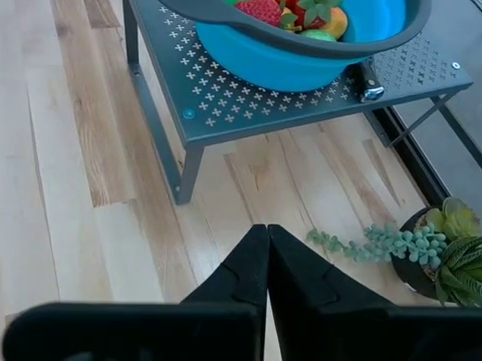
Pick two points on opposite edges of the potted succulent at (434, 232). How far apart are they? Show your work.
Physical span ≈ 10.1 cm
Edges: (416, 291), (444, 201)
Span in pixels = √((444 - 416)² + (291 - 201)²) = 94 px
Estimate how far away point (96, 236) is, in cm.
32.5
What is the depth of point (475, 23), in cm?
239.3
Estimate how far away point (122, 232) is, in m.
0.33
